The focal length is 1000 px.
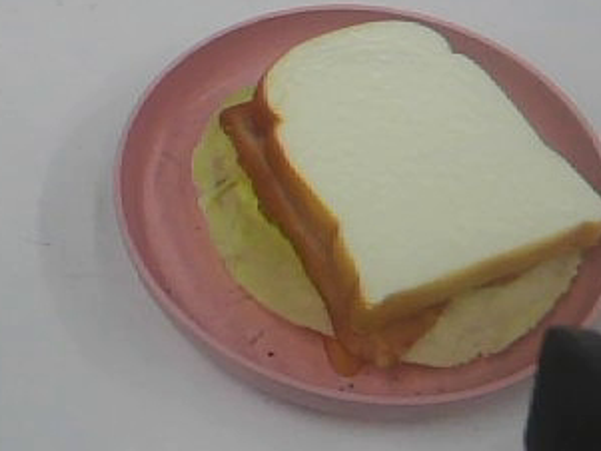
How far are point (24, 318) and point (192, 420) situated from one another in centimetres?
8.2

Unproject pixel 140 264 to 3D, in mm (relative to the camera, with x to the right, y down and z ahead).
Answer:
(-62, 15, 387)

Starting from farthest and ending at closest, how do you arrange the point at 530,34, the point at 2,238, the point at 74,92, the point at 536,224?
the point at 530,34, the point at 74,92, the point at 2,238, the point at 536,224

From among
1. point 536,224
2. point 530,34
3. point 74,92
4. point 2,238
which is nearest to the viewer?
point 536,224

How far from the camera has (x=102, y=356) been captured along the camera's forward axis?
15.63 inches

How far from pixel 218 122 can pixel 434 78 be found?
3.71 inches

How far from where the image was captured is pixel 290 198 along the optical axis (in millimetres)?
394

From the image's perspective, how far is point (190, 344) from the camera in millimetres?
403

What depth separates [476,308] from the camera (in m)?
0.390

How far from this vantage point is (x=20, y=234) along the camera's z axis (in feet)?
1.403

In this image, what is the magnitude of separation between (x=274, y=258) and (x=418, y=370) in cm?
6.9

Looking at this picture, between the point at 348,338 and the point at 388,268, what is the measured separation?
31mm

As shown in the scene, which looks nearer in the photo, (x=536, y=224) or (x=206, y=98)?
(x=536, y=224)

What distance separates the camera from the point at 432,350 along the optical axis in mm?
385

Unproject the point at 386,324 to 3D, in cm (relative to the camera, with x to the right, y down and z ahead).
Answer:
(3.1, 3.6, 37.1)

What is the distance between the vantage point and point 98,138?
461 millimetres

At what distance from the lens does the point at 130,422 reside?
15.04 inches

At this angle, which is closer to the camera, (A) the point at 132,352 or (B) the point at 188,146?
(A) the point at 132,352

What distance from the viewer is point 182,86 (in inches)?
17.69

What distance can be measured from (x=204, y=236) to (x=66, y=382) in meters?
0.080

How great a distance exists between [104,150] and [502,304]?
19.0 cm

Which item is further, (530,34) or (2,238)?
(530,34)

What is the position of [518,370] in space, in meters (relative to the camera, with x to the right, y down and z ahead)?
(0.081, 0.054, 0.391)
